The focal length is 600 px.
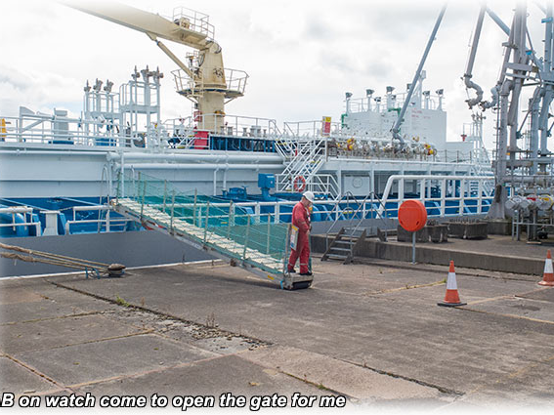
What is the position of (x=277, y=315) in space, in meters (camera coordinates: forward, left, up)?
(9.47, 0.00, -1.71)

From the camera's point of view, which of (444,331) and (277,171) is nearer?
(444,331)

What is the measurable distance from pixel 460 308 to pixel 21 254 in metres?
8.98

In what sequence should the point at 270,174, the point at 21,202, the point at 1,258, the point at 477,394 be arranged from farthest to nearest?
the point at 270,174 → the point at 21,202 → the point at 1,258 → the point at 477,394

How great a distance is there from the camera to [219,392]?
5.95m

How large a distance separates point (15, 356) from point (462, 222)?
14820mm

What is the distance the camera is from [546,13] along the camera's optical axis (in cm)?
2043

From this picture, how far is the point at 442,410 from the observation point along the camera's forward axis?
5.48m

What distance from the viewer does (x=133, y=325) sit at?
8.84 m

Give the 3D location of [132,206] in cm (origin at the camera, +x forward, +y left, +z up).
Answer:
(1552, 371, 2)

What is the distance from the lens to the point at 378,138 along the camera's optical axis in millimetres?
33633

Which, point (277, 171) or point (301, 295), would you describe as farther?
point (277, 171)

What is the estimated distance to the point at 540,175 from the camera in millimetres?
18573

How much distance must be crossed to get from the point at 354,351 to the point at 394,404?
1812mm

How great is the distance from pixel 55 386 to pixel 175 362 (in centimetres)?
134

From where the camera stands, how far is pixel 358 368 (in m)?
6.70

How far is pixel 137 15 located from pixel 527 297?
22.2 m

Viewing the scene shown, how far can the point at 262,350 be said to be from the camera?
747 cm

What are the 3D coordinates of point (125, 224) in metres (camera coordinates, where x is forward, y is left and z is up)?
(16.55, 4.14, -0.45)

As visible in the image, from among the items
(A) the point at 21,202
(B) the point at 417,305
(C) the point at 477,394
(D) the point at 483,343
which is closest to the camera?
(C) the point at 477,394

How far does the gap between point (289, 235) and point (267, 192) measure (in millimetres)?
11356

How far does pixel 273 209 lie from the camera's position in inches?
862
